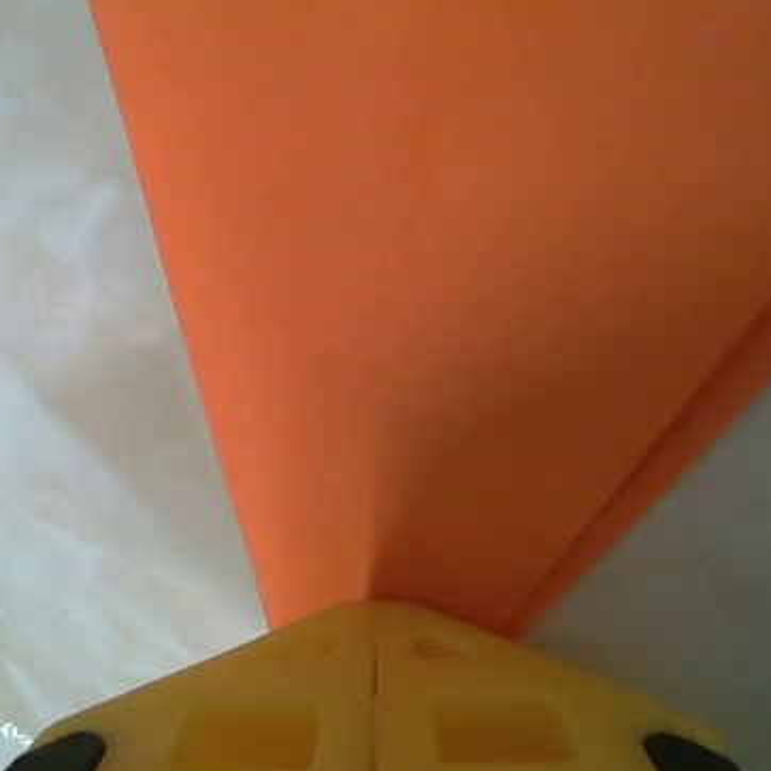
(1) How much higher or lower than the tool line is the paper at (x=548, y=192), as seen by the wrist camera, in mm? Answer in JSON. Count down as positive.
Solution: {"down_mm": -52}
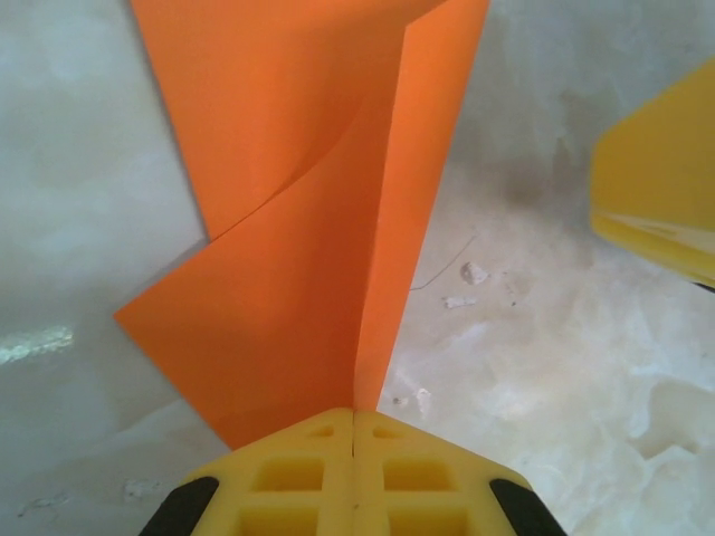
(2) How much higher or lower than the tool line is the orange paper sheet at (x=302, y=223), as seen by the wrist camera, in mm? Answer in JSON. Count down as positive.
Solution: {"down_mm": -34}
